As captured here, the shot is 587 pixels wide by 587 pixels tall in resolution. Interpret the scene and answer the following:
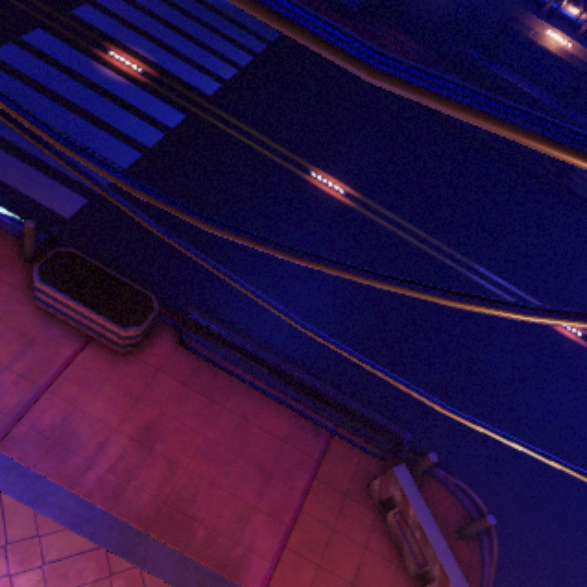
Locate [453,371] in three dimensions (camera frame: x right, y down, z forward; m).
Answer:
(3.98, 1.94, 14.23)

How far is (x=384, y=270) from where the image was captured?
15.5 meters

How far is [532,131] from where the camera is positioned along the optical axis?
1616 millimetres

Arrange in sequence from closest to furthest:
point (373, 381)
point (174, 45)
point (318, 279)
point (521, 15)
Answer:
point (373, 381) < point (318, 279) < point (174, 45) < point (521, 15)

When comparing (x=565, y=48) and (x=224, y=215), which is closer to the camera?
(x=224, y=215)

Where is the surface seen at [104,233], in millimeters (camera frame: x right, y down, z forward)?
(-4078, -1303, 13321)

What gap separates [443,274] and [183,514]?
377 inches

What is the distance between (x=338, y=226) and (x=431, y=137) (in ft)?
21.1

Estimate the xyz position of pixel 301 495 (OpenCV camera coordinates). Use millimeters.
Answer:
(200, 3792, 11008)

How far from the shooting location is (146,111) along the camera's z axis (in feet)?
52.7

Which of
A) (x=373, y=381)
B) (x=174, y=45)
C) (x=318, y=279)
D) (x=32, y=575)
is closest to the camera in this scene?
(x=32, y=575)

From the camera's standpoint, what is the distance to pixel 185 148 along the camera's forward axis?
51.6ft

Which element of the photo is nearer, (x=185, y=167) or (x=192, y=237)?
(x=192, y=237)

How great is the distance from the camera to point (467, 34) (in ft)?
74.6

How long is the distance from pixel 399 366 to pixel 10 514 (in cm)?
833

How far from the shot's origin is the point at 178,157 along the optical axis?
608 inches

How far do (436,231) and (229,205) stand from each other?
20.3 feet

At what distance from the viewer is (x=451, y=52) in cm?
2304

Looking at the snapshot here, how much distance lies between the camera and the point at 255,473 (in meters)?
11.0

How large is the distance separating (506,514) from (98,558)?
27.0 feet

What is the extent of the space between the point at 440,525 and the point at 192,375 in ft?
18.9

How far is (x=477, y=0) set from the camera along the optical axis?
21.5m

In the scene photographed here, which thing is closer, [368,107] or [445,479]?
[445,479]
